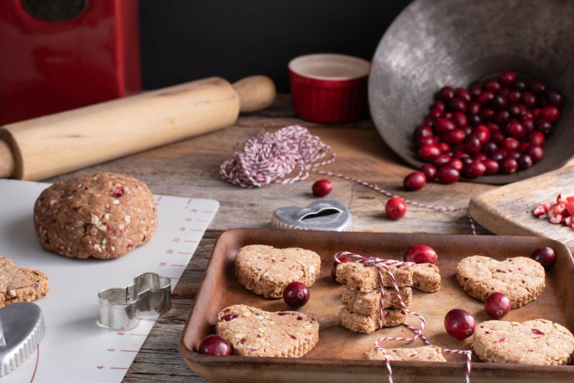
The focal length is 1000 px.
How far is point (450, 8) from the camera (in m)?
1.037
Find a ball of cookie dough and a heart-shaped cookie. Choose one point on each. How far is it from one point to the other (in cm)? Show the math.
Ball of cookie dough: at (96, 215), depth: about 80.6 cm
Heart-shaped cookie: at (267, 332), depth: about 70.0 cm
Offset in the image plane: about 16.0 cm
Depth offset = 80.6 - 70.0 = 10.6 cm
Straight-line distance = sqrt(offset in the image plane^2 + depth offset^2) = sqrt(16.0^2 + 10.6^2) = 19.2 cm
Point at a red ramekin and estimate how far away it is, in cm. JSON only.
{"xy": [329, 87], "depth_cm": 108.3}
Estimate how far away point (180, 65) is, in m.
1.207
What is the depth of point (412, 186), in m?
0.948
